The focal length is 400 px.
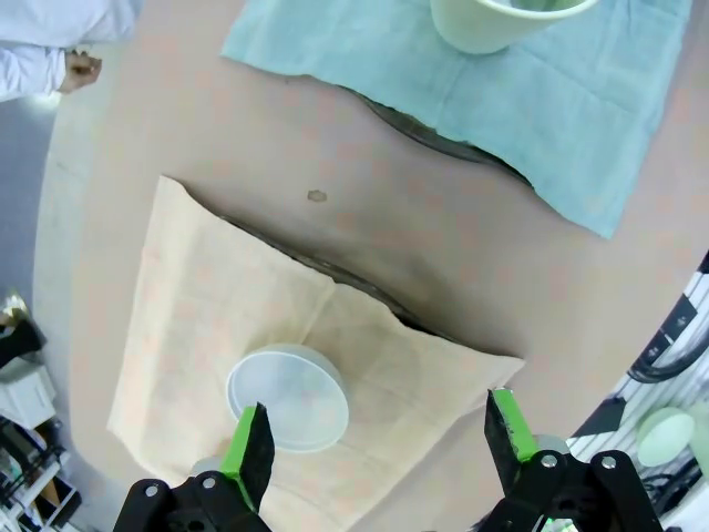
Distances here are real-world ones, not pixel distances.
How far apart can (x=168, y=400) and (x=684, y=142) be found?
0.606m

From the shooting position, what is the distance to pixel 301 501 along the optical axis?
1.480ft

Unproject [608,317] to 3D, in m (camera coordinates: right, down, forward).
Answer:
(0.241, 0.043, 0.327)

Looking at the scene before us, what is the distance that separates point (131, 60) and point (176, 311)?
0.255 m

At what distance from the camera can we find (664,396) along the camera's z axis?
1.633 ft

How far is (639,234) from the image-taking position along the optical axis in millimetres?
297

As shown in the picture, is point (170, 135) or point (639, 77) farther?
point (170, 135)

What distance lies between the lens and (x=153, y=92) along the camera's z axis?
31.6 cm

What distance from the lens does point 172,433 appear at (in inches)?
17.57

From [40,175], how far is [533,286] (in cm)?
191.7

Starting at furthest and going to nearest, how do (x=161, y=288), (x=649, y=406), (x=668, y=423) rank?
(x=649, y=406)
(x=668, y=423)
(x=161, y=288)

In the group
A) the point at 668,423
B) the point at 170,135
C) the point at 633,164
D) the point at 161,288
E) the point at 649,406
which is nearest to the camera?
the point at 633,164

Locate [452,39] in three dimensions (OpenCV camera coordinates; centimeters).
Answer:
(7.0, -16.6, 24.8)

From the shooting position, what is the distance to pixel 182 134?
0.326 meters

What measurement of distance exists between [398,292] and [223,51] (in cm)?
26.0

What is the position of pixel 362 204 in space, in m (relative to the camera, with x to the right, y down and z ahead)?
(0.007, -0.055, 0.327)

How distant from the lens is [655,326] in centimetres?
32.2

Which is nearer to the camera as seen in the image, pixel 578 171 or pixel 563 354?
pixel 578 171

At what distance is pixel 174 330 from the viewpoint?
385mm

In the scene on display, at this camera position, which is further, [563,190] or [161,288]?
[161,288]

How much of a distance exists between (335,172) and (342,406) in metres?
0.197

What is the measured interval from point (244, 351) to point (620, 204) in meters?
0.379

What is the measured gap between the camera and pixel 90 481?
2.044m
